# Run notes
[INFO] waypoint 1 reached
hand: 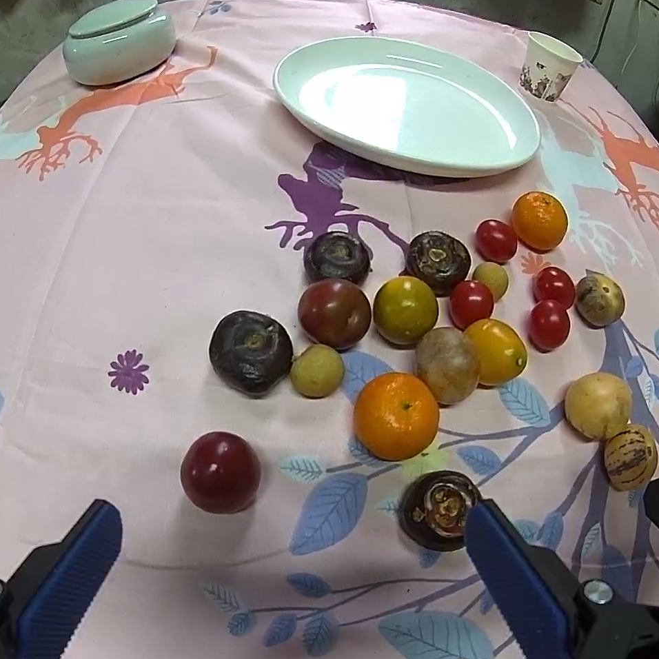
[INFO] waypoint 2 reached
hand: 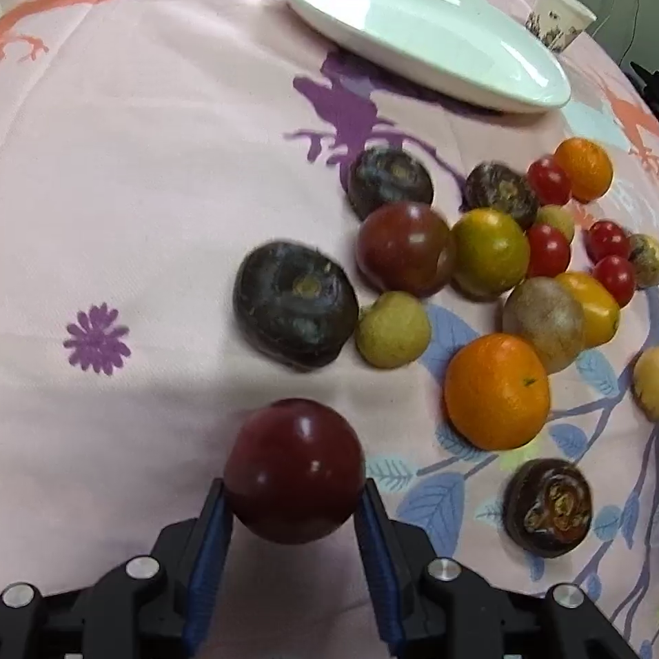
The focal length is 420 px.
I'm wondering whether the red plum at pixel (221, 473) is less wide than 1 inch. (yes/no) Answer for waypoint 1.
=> no
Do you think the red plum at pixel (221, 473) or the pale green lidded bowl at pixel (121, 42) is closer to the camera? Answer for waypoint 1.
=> the red plum
